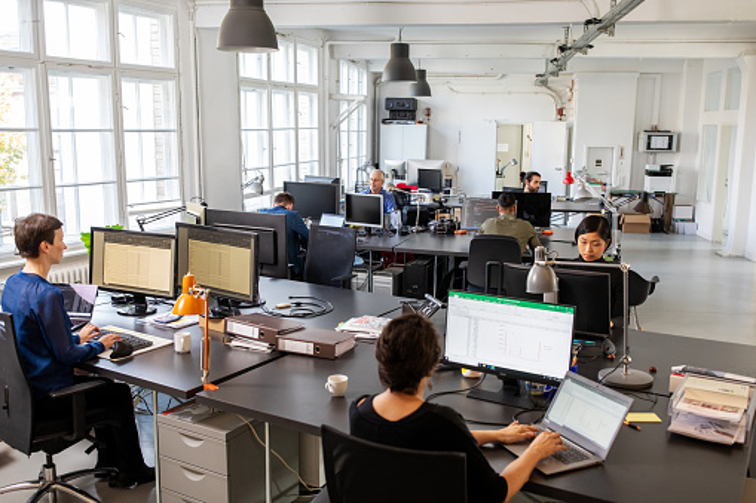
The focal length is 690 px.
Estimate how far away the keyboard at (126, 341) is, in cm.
327.5
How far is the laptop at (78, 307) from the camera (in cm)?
365.2
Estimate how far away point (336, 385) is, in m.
2.656
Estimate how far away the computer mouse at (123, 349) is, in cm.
310.9
